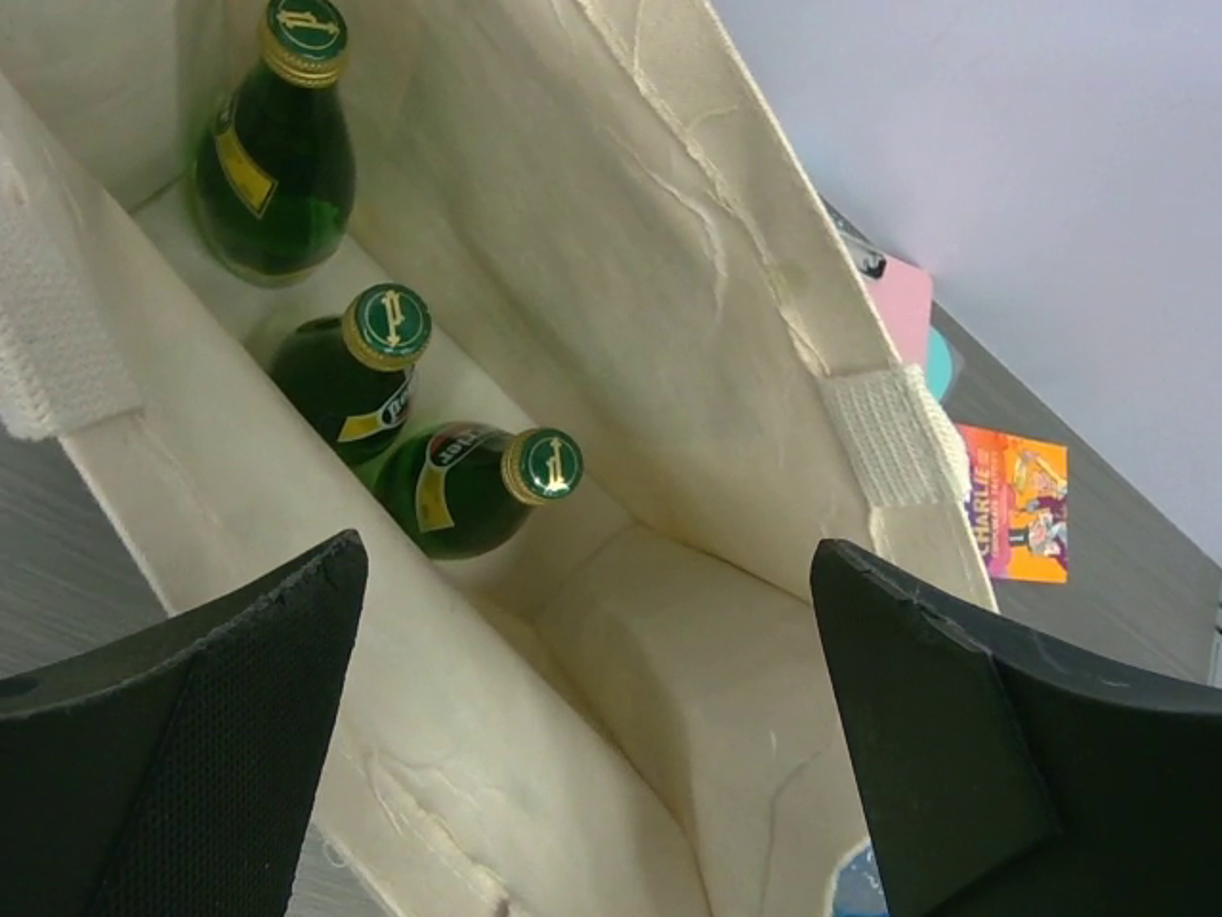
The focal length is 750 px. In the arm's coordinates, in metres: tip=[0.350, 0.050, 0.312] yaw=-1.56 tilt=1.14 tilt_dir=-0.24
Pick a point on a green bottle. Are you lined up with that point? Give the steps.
Green bottle: pixel (461, 486)
Where the gripper would land, going straight down: (351, 591)
Gap right in the picture ~ 0.022 m
Gap up in the picture ~ 0.040 m
Picture right, in the arm's axes = (cos(yaw), sin(yaw)) = (cos(-1.56), sin(-1.56)) = (0.011, -1.000)
Picture up, in the arm's axes = (-sin(yaw), cos(yaw)) = (1.000, 0.011)
Move = gap right * picture right + gap up * picture up = 0.022 * (0.011, -1.000) + 0.040 * (1.000, 0.011) = (0.040, -0.022) m
Goal = tip + move = (0.350, 0.050) + (0.040, -0.022) = (0.390, 0.028) m
Distance to move = sqrt(0.040**2 + (-0.022)**2) = 0.046 m
Lined up (within 0.02 m)? 0.046 >= 0.02, so no
